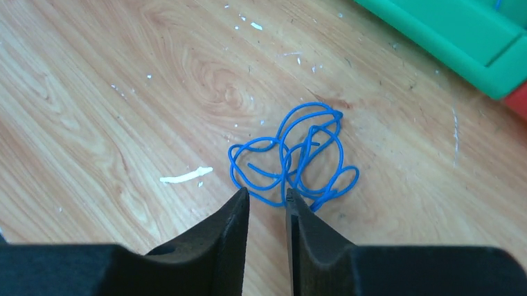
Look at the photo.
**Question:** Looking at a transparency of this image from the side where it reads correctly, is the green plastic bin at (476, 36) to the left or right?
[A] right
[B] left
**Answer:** A

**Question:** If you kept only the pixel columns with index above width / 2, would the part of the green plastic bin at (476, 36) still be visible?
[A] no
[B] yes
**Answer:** B

